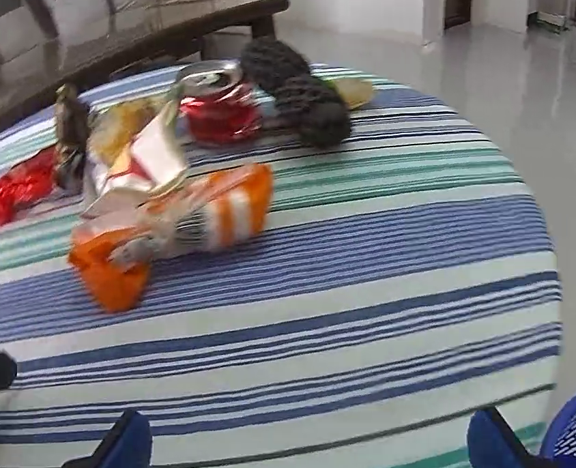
- i need the depth for the spot at (127,85)
(Unit: centimeters) Answer in JSON.
- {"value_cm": 53.0}
- does the spot at (30,404) sit further than 6 centimetres away from the lens
Answer in JSON.
- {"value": true}
- Camera-to-spot at (113,244) range? (Unit: centimeters) Answer in JSON.
- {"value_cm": 19.3}
- Please report the distance between the lens and the spot at (532,276). (Unit: centimeters) Answer in JSON.
- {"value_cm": 18.9}
- Distance between the spot at (30,404) and the spot at (532,276) please
(Unit: centimeters) Answer in JSON.
- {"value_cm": 25.4}
- how far away is the spot at (95,16) from the camera in this shot
(Unit: centimeters) Answer in JSON.
- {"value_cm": 177.9}
